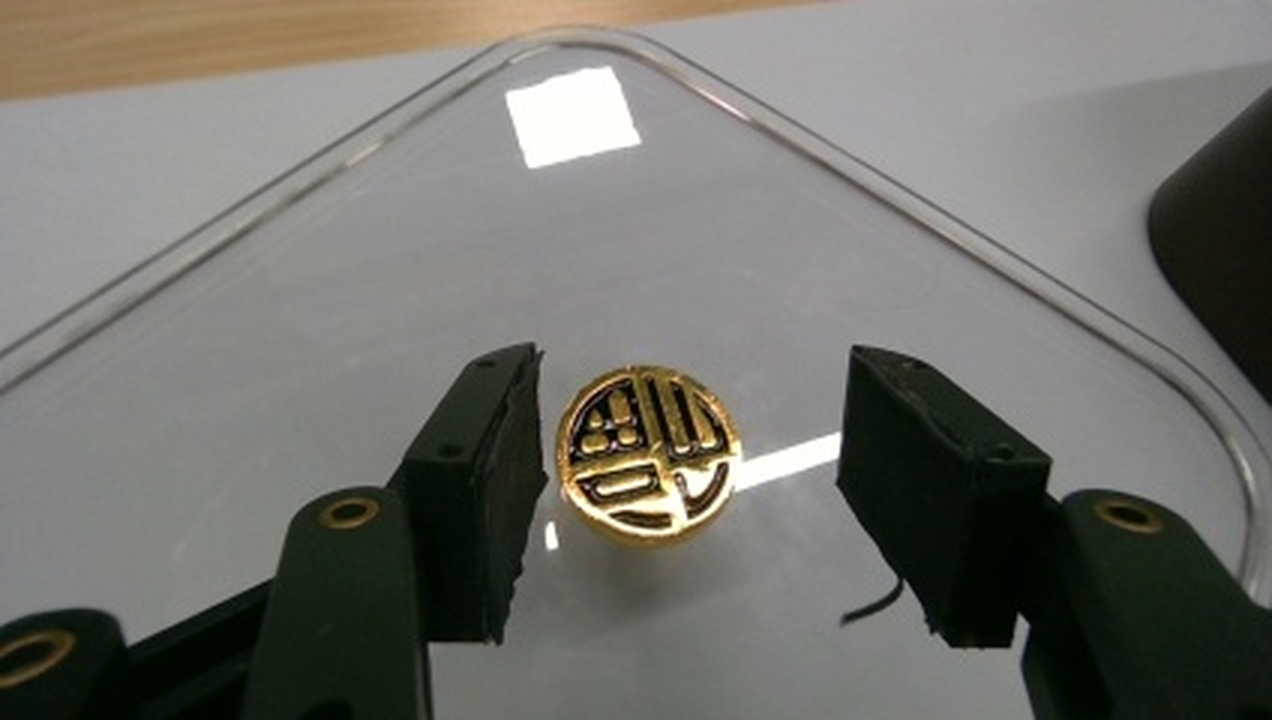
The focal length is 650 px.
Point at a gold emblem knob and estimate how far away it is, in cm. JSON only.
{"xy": [652, 451], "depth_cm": 11.1}
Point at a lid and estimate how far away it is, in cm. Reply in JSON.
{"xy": [841, 226], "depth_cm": 18.9}
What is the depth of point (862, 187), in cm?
19.7
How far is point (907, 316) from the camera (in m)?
0.176
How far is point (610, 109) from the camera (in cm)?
20.2
